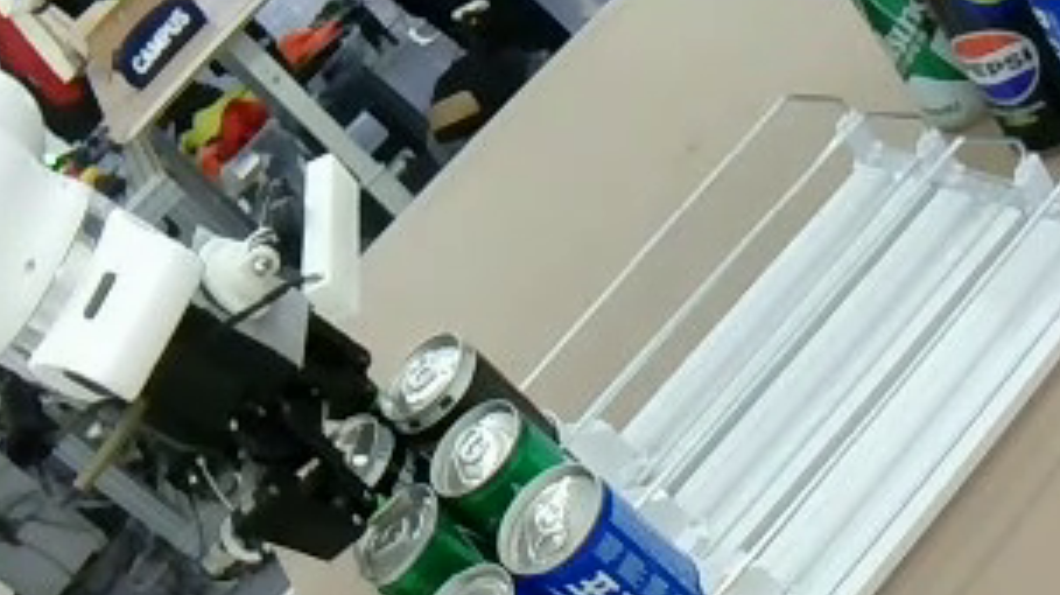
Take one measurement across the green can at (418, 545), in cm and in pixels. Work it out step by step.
Physical size ≈ 4.5 cm
Opposite edges: (375, 582), (450, 519)
Apparent size = √((450 - 375)² + (582 - 519)²) = 98 px
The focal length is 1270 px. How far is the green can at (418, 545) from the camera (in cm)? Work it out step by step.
Distance from the camera = focal length · physical size / apparent size = 1270 · 4.5 / 98 = 58.3 cm
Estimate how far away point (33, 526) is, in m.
3.22
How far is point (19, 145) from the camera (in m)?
0.48
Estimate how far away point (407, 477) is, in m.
0.60
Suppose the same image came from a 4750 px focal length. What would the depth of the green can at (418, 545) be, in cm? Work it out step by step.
Distance from the camera = focal length · physical size / apparent size = 4750 · 4.5 / 98 = 218.1 cm
